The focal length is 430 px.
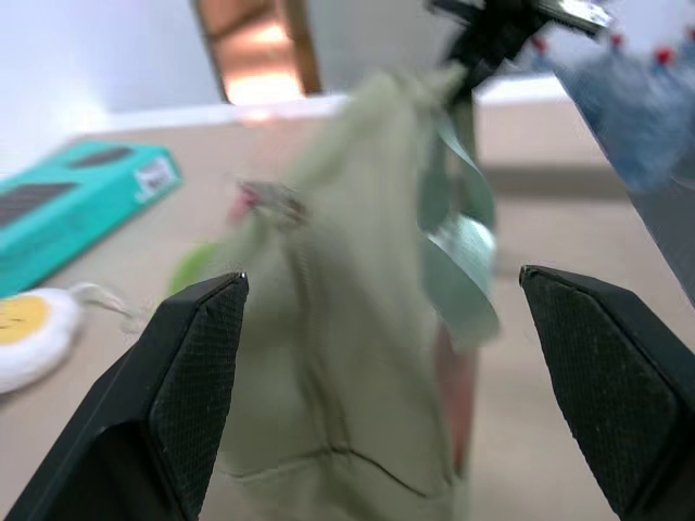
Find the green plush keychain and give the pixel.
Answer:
[199,267]

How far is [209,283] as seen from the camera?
90 millimetres

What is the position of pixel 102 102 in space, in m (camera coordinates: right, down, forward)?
(-0.466, -0.301, 0.810)

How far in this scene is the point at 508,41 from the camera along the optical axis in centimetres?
25.5

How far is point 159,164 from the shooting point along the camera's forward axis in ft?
1.65

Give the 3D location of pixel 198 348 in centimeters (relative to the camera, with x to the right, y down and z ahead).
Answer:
(-2.5, 1.5, 7.2)

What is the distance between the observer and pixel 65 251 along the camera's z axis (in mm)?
417

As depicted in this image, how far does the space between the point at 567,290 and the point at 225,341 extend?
6.8cm

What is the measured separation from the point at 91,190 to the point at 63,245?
6.5 cm

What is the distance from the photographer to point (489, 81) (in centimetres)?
26.4

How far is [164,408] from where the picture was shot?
6.0cm

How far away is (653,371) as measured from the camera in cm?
6.1

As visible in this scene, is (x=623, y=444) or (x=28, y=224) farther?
(x=28, y=224)

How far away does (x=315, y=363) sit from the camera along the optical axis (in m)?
0.13

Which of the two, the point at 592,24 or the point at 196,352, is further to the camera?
the point at 592,24

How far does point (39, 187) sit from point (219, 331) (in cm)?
50.9

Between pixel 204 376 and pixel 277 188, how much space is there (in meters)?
0.06

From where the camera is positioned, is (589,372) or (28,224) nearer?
(589,372)
